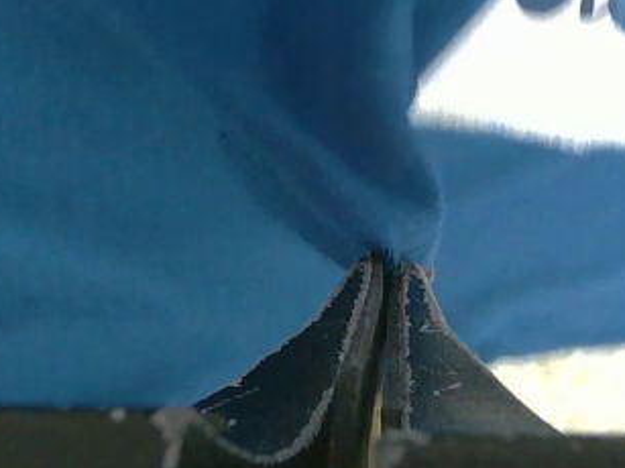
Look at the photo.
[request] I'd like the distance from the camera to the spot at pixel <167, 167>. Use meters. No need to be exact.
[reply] About 0.24 meters.
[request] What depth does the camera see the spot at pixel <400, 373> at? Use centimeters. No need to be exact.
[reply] About 9 centimeters.
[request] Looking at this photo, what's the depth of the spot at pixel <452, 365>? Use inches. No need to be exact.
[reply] About 4 inches.
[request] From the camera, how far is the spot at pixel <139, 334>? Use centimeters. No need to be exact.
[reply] About 27 centimeters.
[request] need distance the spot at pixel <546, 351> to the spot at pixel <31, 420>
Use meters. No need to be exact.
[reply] About 0.36 meters.
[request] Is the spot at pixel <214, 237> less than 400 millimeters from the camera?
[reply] Yes.
